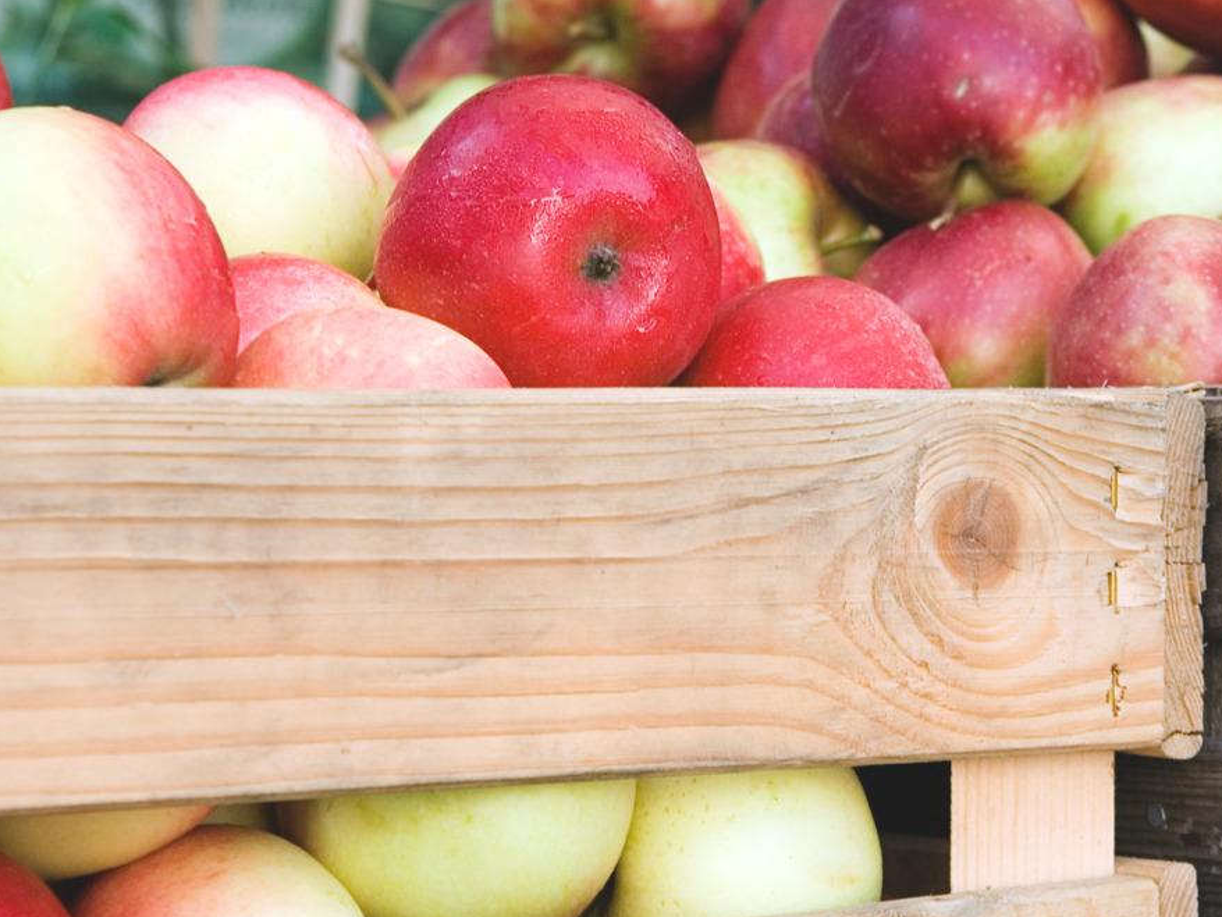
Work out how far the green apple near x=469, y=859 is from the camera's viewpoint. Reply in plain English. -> Estimated at 955 mm.
